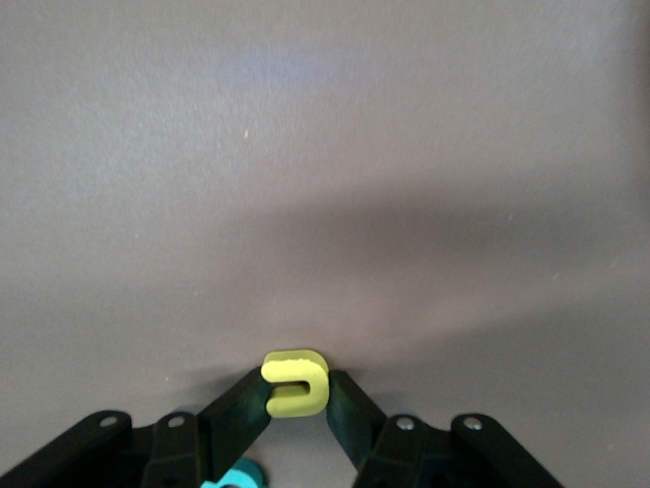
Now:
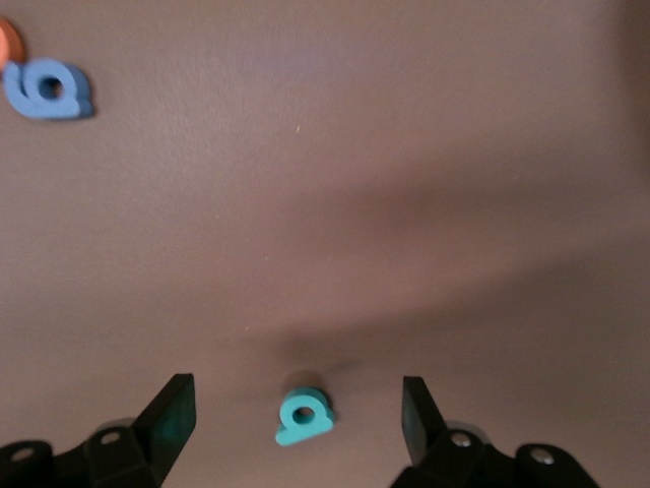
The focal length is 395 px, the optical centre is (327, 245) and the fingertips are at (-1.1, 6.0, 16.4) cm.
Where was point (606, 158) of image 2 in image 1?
[615, 200]
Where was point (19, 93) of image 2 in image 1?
out of view
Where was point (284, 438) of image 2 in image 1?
out of view
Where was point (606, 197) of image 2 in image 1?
[613, 245]
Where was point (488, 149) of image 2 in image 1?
[480, 178]
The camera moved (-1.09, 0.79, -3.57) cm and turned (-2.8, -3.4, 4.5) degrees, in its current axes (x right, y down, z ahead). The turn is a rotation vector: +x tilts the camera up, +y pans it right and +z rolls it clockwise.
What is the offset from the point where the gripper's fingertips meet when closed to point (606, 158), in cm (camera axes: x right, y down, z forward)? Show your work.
Same point in image 1: (615, 200)
Lens distortion: small
With the camera's turn undone = (615, 200) rotated by (2.8, 3.4, -4.5) degrees = (650, 153)
Disparity in x = 650 - 606 = 44 px
Pixels from centre = 650 - 327 = 323 px
Depth = (focal length * move right - pixels from centre * move ahead) / disparity = (395 * (-1.09) - 323 * (-3.57)) / 44 = (-430.55 - (-1153.11)) / 44 = 722.56 / 44 = 16.4 cm
Right of the camera ≈ 11.8 cm
Down from the camera ≈ -3.7 cm
From the fingertips = (right, down, depth) - fingertips = (11.8, -3.7, 16.4) - (-1.1, 6.0, 16.4) = (12.9, -9.7, 0.0) cm
If I closed now, would that point be between the fingertips? no
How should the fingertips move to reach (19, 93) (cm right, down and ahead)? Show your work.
Same point in image 1: out of view, so can't triangulate
Depth by eye ≈ 17.2 cm
Right of the camera ≈ -13.6 cm
Down from the camera ≈ -6.7 cm
From the fingertips = (right, down, depth) - fingertips = (-13.6, -6.7, 17.2) - (-1.1, 6.0, 16.4) = (-12.5, -12.7, 0.8) cm
If I closed now, would that point be between the fingertips? no
